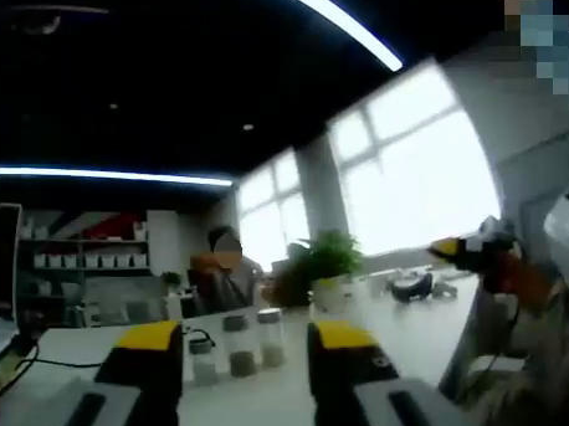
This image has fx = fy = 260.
1. Which of the surface at (378, 129) and the surface at (331, 128) is at the greater distance from the camera? Reply in plain English.
the surface at (331, 128)
2. Which of the surface at (427, 157) and the surface at (131, 303) is at the greater distance from the camera? Reply in plain English.
the surface at (427, 157)
3. I'm wondering how far the surface at (368, 165) is from the surface at (427, 157). No need to be exact. Reply in plain English.
They're about 0.7 metres apart.
4. Please report the distance between the lens and the surface at (338, 112). No need to be exact. Reply in plain English.
Roughly 3.1 metres from the viewpoint.
5. What's the depth to the surface at (25, 160)? No need to be exact. Reply in plain English.
Close to 2.6 metres.
6. Depth of the surface at (368, 165) from the viewer? No need to be exact. Reply in plain English.
I'd say 2.9 metres.
7. Judging from the image, how far is the surface at (25, 160) from the surface at (331, 128)? No need to be exact. Reply in plain English.
Somewhere around 4.9 metres.
8. What is the true 3D distance from the surface at (131, 303) to the surface at (378, 129)? No need to be exact. Reply in plain English.
Roughly 2.9 metres.
